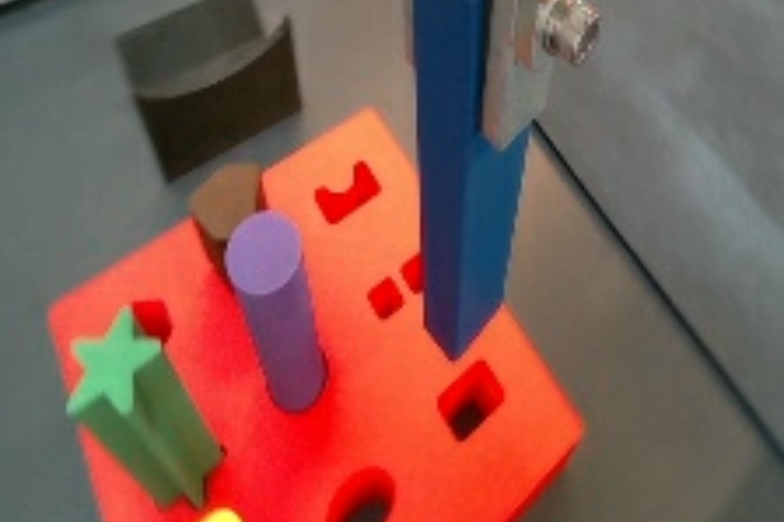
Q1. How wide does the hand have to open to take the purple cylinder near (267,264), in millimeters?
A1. 27 mm.

